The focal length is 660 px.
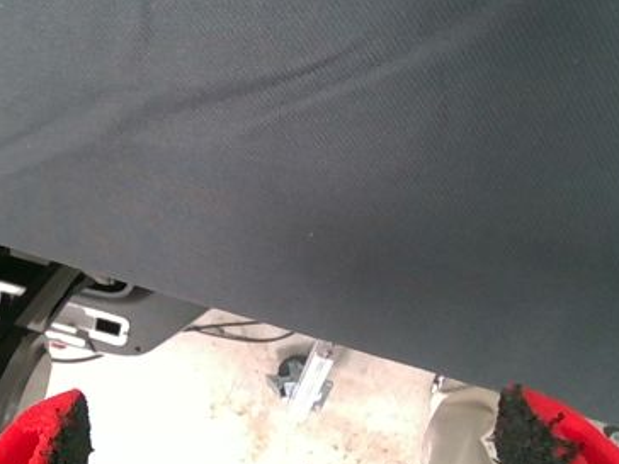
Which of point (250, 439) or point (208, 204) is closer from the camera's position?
point (208, 204)

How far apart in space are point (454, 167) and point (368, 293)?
0.157 ft

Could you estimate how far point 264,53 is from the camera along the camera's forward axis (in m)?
0.165

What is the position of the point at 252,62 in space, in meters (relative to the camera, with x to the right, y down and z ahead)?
(-0.015, -0.043, 0.166)

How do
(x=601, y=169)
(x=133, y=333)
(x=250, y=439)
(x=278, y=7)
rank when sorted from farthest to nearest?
(x=250, y=439) > (x=133, y=333) > (x=601, y=169) > (x=278, y=7)

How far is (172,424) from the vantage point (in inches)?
68.62

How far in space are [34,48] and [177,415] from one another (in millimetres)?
1675

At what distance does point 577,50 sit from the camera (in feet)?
0.531

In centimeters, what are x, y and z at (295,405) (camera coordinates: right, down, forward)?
(-3.3, 37.9, 142.3)

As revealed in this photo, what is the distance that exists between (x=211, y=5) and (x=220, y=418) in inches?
65.42

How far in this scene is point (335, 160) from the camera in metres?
0.180

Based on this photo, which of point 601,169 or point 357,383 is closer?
point 601,169

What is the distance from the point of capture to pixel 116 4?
15.9 cm

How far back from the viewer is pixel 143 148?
0.590ft

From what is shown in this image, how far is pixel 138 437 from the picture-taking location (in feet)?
5.870

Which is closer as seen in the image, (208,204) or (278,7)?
(278,7)

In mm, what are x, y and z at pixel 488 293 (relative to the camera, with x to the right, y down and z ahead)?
(53, 18, 202)

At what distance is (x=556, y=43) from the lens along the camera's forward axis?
0.161 meters

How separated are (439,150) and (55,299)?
0.567m

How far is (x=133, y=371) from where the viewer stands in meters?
1.639

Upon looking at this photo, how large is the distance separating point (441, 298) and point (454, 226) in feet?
0.084

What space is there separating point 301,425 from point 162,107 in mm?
1622

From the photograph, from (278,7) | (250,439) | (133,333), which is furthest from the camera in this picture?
(250,439)
